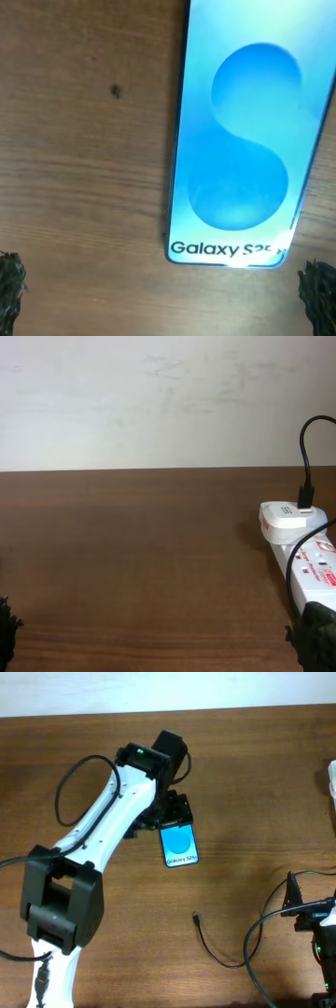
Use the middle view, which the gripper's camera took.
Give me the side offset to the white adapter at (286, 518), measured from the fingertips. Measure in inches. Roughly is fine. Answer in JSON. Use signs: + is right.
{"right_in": 6}
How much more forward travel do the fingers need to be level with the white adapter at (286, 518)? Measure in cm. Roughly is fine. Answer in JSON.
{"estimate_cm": 24}
